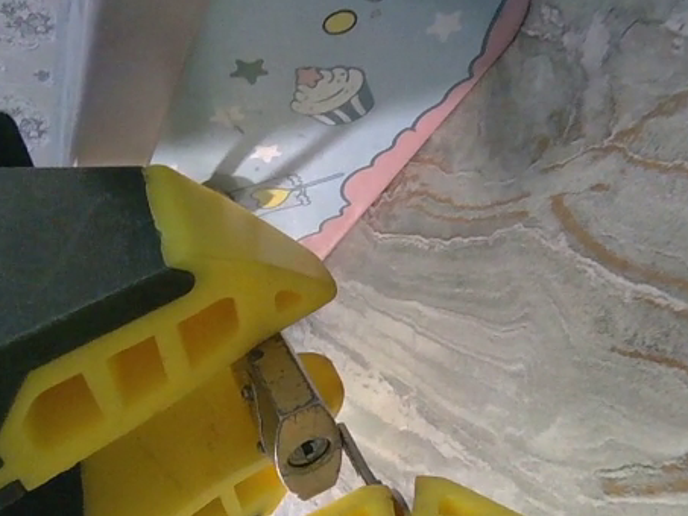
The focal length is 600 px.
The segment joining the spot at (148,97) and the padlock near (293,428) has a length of 7 centimetres.
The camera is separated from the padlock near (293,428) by 9 centimetres.
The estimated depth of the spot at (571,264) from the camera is 10 centimetres.
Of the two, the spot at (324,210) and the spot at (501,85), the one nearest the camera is the spot at (501,85).
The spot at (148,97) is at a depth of 11 centimetres.
